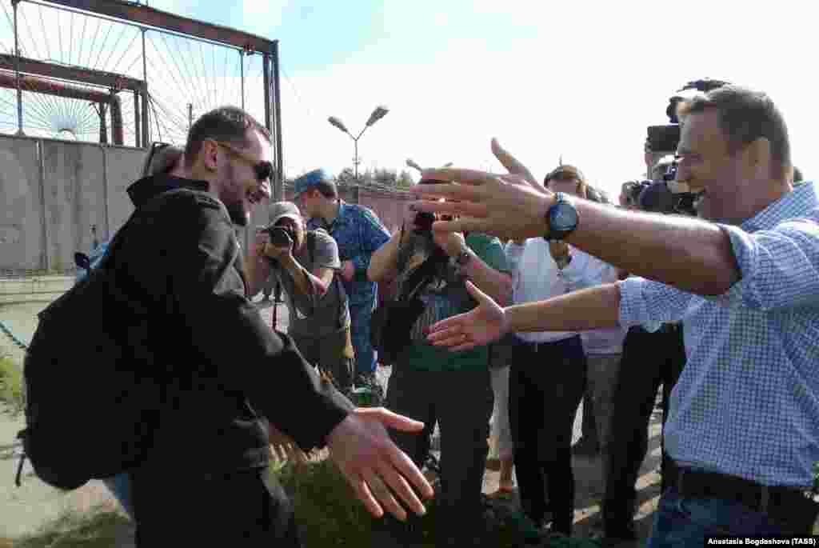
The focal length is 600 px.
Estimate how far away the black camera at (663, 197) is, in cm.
326.4
